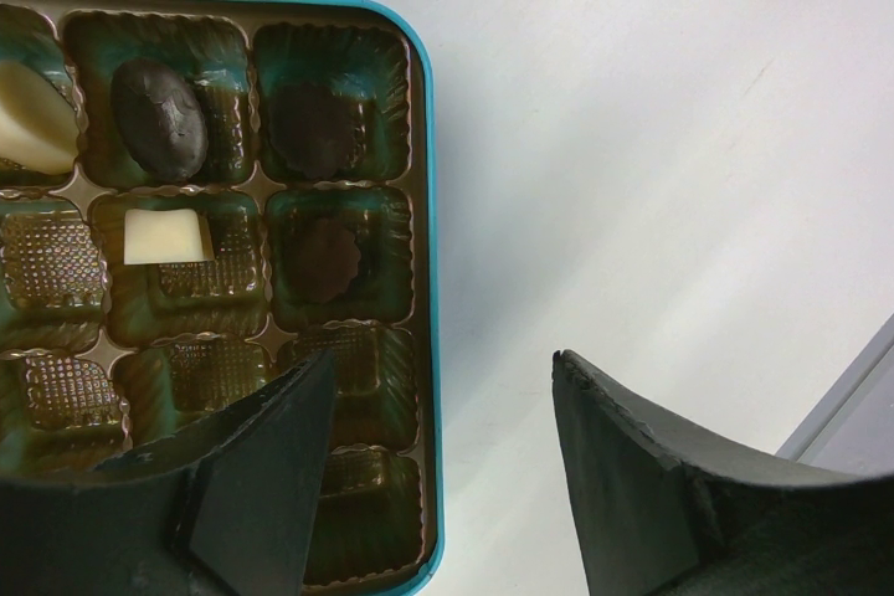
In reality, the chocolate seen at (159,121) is 2.4cm wide.
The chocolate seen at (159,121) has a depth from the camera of 15.3cm.
